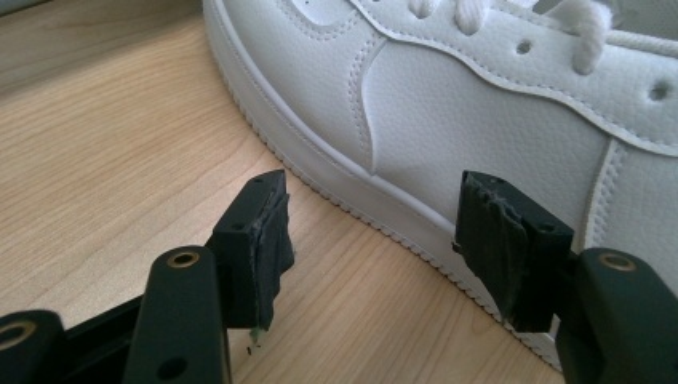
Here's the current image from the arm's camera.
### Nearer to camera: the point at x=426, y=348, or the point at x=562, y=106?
The point at x=562, y=106

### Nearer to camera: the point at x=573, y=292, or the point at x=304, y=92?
The point at x=573, y=292

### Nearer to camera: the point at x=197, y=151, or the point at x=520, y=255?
The point at x=520, y=255

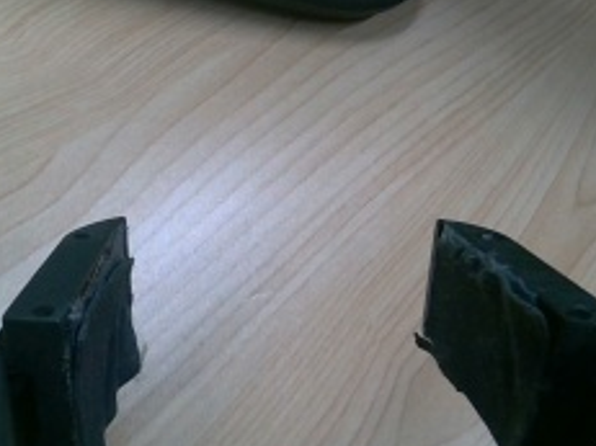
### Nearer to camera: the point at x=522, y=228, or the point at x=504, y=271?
The point at x=504, y=271

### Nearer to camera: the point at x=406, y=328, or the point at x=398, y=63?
The point at x=406, y=328

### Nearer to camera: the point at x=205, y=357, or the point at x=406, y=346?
The point at x=205, y=357

